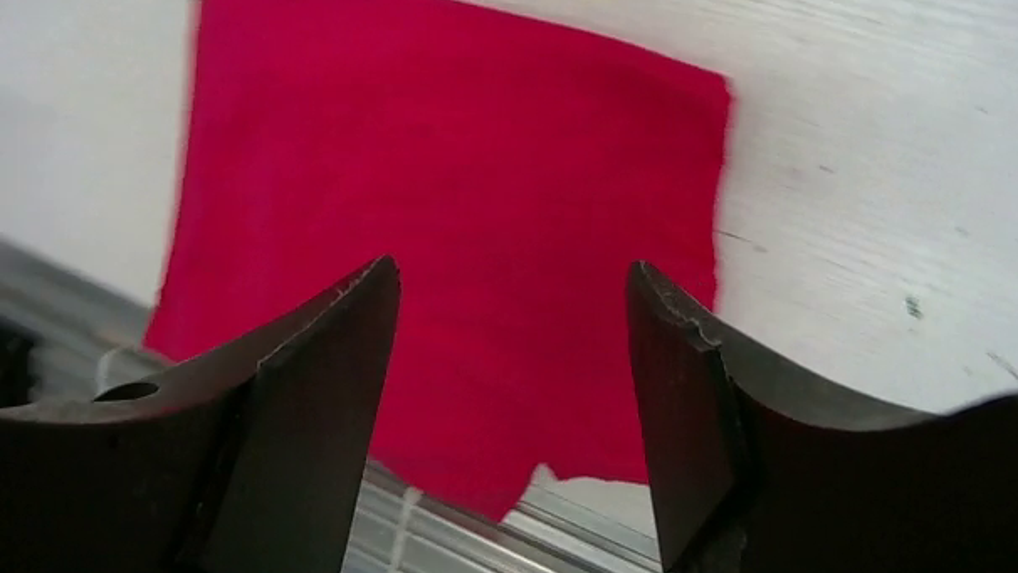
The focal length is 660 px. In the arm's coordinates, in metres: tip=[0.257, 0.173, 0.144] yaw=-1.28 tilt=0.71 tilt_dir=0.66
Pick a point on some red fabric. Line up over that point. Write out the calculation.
Red fabric: at (521, 157)
Spot straight below the gripper: (615, 174)
Offset right in the picture ≈ -0.039 m
Offset up in the picture ≈ 0.005 m
Picture right, in the arm's axes = (cos(yaw), sin(yaw)) = (cos(-1.28), sin(-1.28)) = (0.287, -0.958)
Picture up, in the arm's axes = (-sin(yaw), cos(yaw)) = (0.958, 0.287)
Move = offset right × picture right + offset up × picture up = -0.039 × (0.287, -0.958) + 0.005 × (0.958, 0.287) = (-0.006, 0.039) m
Target = tip + move = (0.257, 0.173) + (-0.006, 0.039) = (0.251, 0.212) m
Distance to move = √((-0.006)² + 0.039²) = 0.039 m
Already lined up (within 0.02 m)? 0.039 ≥ 0.02, so no
